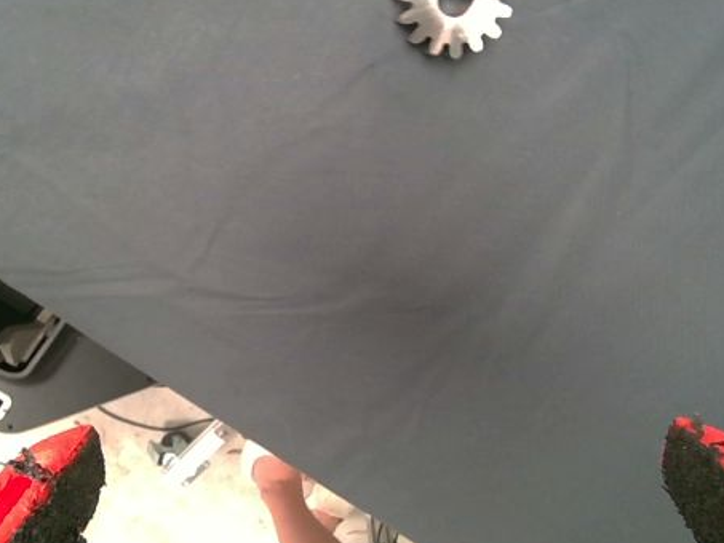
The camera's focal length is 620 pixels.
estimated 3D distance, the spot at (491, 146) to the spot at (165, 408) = 114 cm
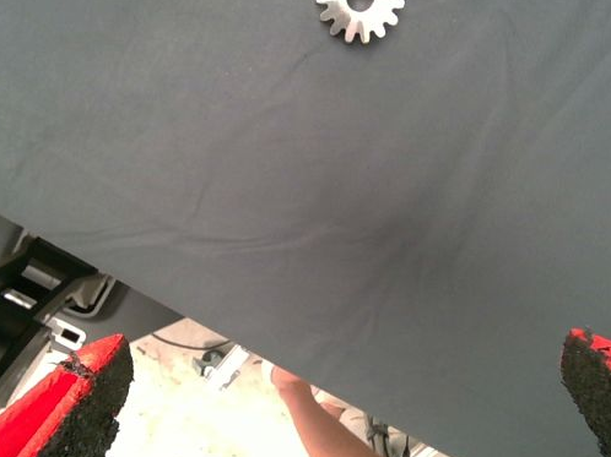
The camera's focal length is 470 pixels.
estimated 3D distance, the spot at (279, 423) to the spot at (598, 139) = 136 cm
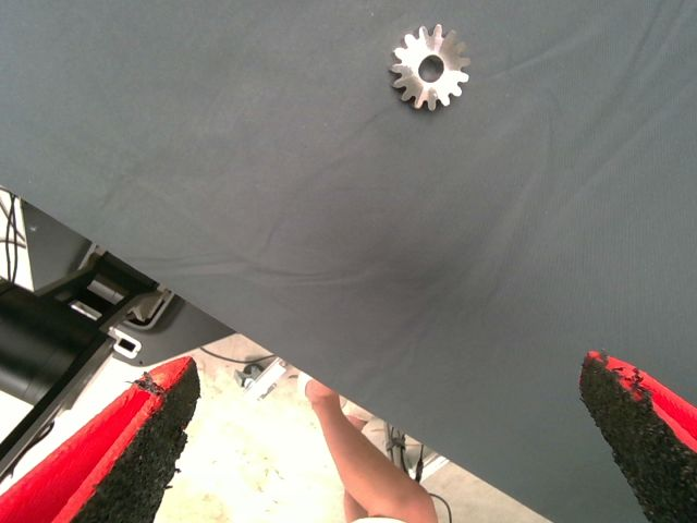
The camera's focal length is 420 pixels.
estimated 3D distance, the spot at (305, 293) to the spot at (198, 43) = 20 cm
